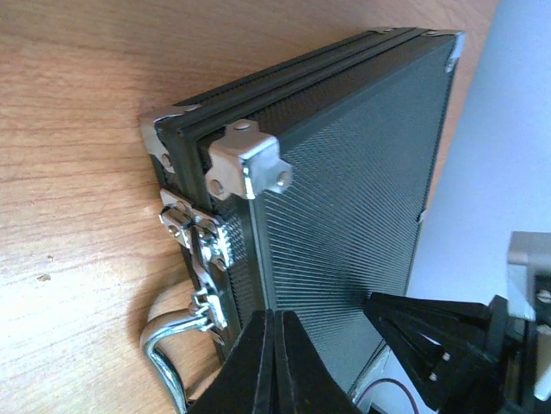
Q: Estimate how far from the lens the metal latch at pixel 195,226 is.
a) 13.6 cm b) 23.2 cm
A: a)
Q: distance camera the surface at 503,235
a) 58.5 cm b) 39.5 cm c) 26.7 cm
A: a)
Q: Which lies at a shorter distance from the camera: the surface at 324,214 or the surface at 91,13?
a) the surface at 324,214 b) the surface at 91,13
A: b)
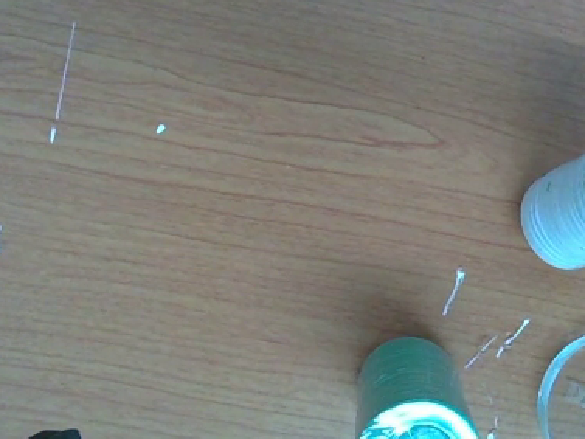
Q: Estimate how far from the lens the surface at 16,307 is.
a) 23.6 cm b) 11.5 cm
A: a)
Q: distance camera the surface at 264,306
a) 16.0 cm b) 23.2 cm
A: b)
